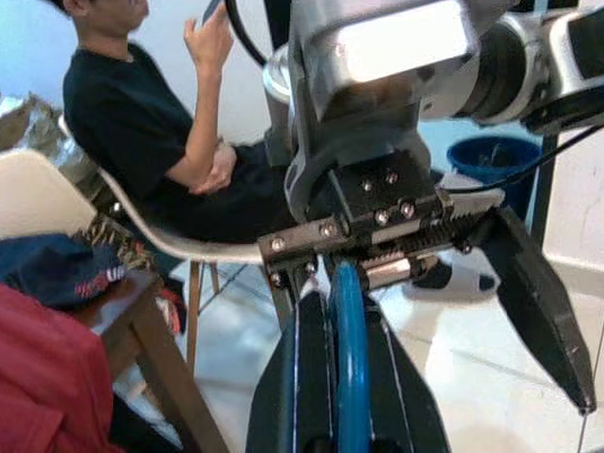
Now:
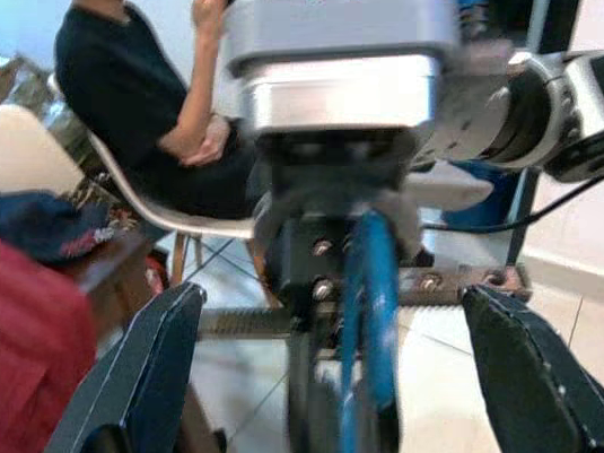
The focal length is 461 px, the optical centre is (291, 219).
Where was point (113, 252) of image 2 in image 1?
[126, 290]
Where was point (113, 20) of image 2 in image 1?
[118, 59]
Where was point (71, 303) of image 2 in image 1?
[86, 346]
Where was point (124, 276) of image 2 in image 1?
[137, 313]
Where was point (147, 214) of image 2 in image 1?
[160, 244]
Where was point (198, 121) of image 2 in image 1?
[204, 150]
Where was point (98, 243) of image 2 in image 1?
[112, 282]
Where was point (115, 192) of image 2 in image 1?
[128, 224]
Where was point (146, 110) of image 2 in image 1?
[153, 143]
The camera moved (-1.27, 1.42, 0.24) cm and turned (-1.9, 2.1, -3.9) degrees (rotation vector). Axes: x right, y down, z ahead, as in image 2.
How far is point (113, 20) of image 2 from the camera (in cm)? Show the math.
In image 1: (118, 59)
Lens distortion: small
With the camera's turn undone = (118, 59) rotated by (1.9, -2.1, 3.9) degrees = (108, 27)
Disparity in y = 27 - 20 = 7 px, too small to triangulate
Depth by eye ≈ 89.9 cm
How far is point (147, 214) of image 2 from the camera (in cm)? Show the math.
In image 1: (160, 244)
Lens distortion: small
With the camera's turn undone = (160, 244) rotated by (1.9, -2.1, 3.9) degrees = (141, 219)
Disparity in x = 141 - 147 = -6 px, too small to triangulate
Depth by eye ≈ 98.9 cm
